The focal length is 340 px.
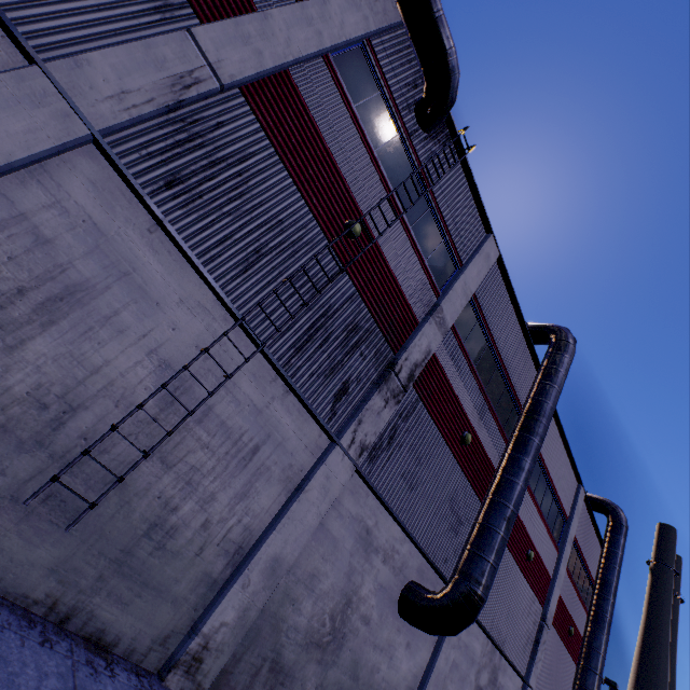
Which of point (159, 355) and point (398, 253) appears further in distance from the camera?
point (398, 253)

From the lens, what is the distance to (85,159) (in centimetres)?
517

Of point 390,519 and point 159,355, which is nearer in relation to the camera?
point 159,355

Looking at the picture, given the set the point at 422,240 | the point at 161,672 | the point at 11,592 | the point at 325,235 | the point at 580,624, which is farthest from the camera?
the point at 580,624

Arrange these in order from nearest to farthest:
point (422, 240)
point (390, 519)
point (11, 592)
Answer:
point (11, 592) < point (390, 519) < point (422, 240)

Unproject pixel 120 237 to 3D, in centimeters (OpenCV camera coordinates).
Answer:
(-355, -169, 545)

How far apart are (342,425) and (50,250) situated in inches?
249

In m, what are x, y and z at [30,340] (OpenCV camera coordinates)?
(-4.33, -0.07, 4.75)

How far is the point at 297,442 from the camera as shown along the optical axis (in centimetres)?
754

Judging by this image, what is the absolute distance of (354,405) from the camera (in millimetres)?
8641

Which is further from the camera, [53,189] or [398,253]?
[398,253]

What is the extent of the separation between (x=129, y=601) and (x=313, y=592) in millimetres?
3852

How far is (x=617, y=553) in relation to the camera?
61.6 ft

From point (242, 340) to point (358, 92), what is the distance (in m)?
7.31

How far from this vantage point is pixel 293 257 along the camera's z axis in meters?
7.54

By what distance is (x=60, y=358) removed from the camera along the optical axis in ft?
16.3

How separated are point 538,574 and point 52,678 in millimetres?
18566

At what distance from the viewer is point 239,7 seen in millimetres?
6789

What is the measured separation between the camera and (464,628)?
8805 millimetres

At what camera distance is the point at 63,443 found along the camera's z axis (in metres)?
4.96

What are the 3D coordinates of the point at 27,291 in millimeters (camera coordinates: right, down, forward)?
(-4357, -732, 4734)

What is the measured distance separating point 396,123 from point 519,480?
1127 centimetres

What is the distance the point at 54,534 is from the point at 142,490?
1.15m
